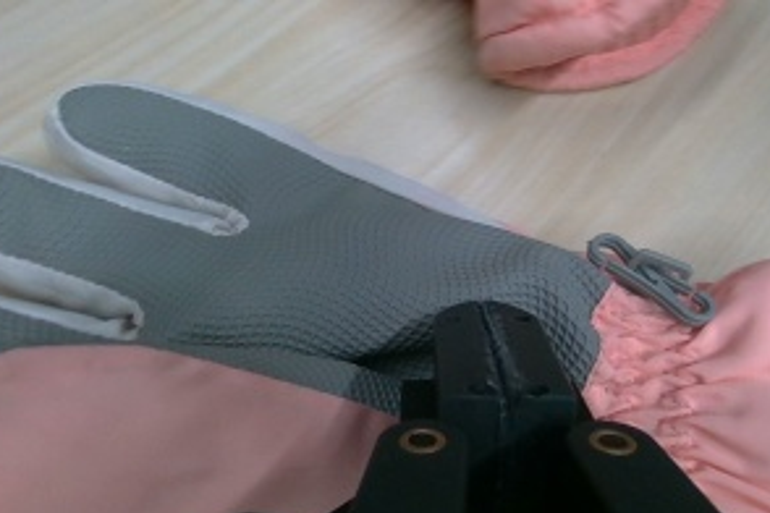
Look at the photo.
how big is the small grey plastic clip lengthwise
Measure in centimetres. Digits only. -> 3.2
